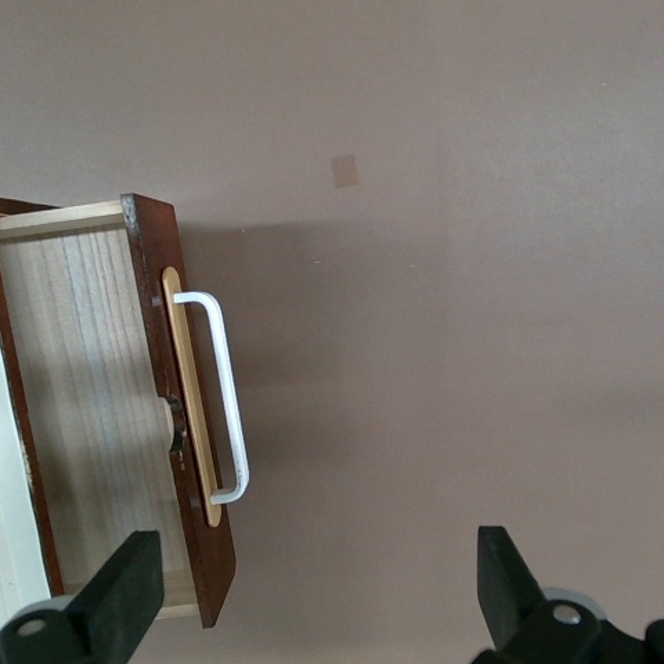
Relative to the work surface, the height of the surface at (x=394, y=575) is 0.0 centimeters.
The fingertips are 39.6 centimeters off the work surface.
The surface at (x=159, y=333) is 18.2 centimeters above the work surface.
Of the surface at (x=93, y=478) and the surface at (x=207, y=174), the surface at (x=93, y=478) is higher.
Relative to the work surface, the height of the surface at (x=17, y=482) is 21.6 centimeters.
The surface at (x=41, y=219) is 16.2 centimeters above the work surface.
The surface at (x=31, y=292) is 15.6 centimeters above the work surface.
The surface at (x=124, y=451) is 14.4 centimeters above the work surface.
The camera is 54.7 centimeters above the work surface.
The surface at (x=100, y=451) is 14.5 centimeters above the work surface.
